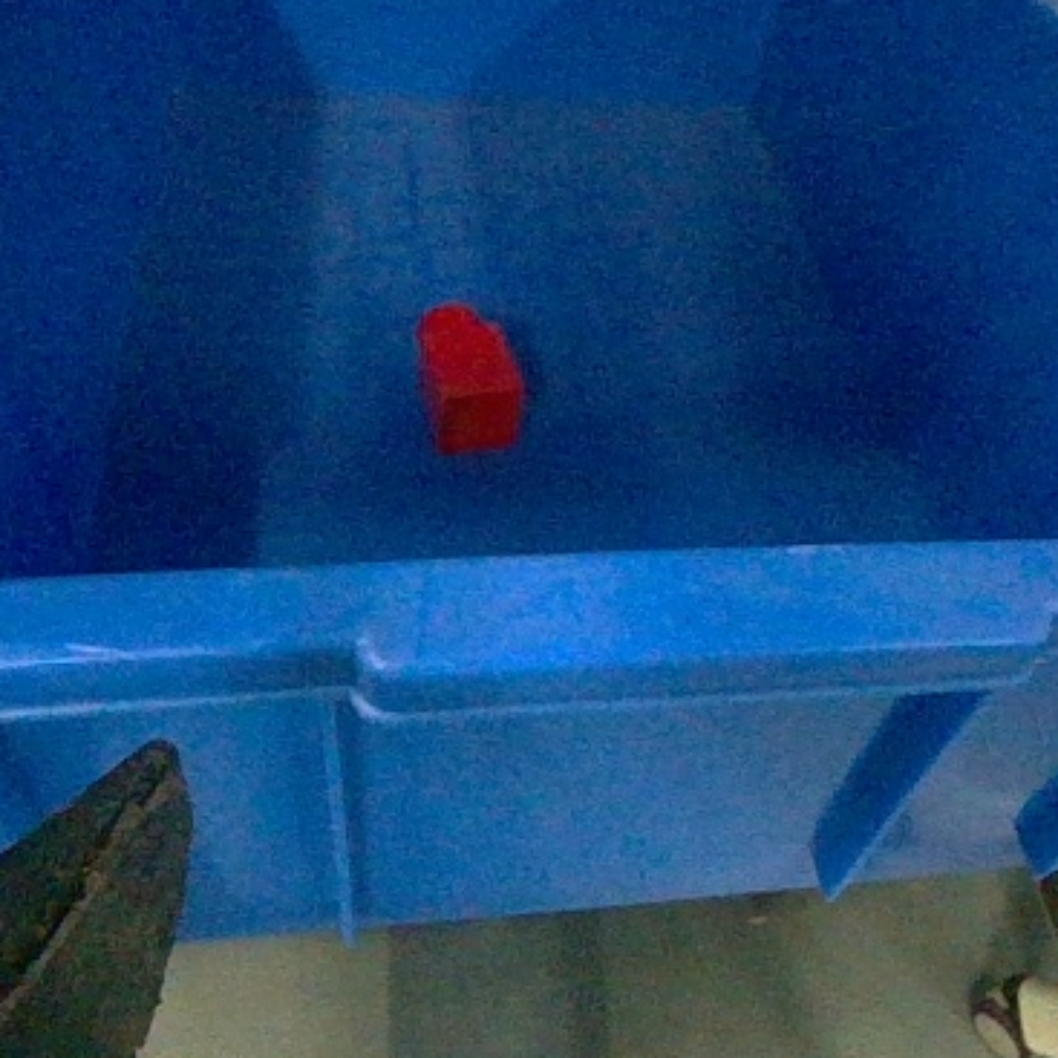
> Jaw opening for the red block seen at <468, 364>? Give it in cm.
Best guess: 3.7 cm.
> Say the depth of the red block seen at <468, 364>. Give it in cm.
Depth: 43.3 cm.
